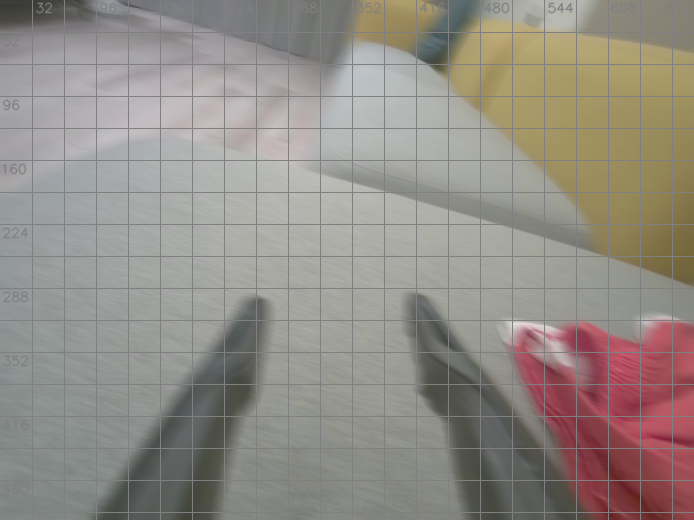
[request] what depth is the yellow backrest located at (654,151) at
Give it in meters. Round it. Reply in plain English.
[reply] Roughly 0.66 m.
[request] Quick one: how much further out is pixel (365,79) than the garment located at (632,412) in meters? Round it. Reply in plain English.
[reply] Pixel (365,79) is farther by 0.96 m.
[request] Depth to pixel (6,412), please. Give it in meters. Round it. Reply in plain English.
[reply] Depth: 0.14 m.
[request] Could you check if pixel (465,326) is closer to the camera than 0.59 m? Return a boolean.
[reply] True
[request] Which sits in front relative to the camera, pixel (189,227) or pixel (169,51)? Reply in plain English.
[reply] The nearer one is pixel (189,227).
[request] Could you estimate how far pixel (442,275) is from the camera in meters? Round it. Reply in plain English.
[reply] Approximately 0.30 m.
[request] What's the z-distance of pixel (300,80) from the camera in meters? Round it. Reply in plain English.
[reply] I'd say 2.56 m.
